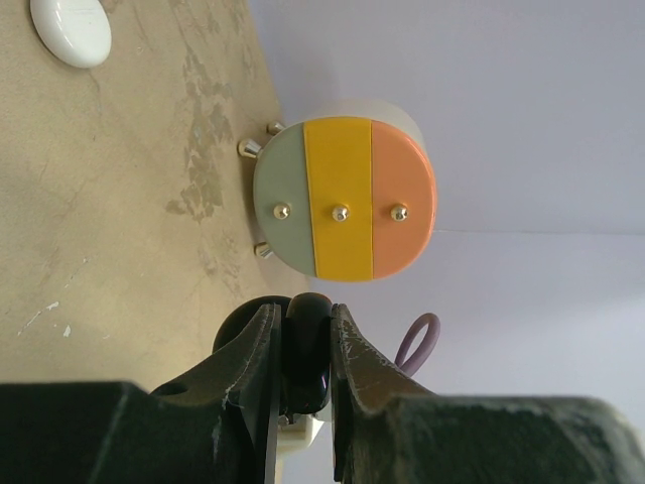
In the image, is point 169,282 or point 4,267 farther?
point 169,282

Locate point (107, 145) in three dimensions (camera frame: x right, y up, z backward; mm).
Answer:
(-162, 73, -286)

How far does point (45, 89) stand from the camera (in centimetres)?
23.5

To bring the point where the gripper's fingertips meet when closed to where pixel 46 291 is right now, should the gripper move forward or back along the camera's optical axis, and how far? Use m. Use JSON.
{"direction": "forward", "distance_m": 0.092}

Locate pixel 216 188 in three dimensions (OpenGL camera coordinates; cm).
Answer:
(-13.0, 6.7, -45.6)

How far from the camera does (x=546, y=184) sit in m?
0.807

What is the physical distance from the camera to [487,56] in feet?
1.910

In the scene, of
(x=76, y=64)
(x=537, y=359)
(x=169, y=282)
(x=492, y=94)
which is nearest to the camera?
(x=76, y=64)

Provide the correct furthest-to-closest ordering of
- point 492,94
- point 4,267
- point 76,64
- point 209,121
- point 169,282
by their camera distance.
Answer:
1. point 492,94
2. point 209,121
3. point 169,282
4. point 76,64
5. point 4,267

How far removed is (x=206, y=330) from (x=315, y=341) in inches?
14.73

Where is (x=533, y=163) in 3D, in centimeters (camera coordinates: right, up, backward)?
(40.3, 16.0, -76.2)

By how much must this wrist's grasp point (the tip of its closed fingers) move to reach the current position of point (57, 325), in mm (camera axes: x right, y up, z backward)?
(-165, -26, -101)

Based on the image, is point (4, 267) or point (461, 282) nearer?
point (4, 267)

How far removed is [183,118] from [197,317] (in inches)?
8.11

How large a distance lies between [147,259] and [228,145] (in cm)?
20.1

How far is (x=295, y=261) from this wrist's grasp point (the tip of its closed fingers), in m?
0.409

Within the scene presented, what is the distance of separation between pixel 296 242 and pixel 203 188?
15.7 centimetres

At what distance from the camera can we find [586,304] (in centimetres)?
86.4

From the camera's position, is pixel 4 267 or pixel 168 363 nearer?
pixel 4 267

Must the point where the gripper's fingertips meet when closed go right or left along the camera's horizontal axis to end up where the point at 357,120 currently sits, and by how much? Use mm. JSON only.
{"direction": "right", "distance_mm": 42}

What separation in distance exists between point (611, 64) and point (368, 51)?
358 millimetres

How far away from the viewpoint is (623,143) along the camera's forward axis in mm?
696

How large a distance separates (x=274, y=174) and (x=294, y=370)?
0.420 meters

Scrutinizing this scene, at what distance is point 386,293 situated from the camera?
0.929 meters

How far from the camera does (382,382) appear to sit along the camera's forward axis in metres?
0.077

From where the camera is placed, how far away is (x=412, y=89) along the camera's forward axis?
0.645 m

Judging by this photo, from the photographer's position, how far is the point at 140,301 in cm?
32.8
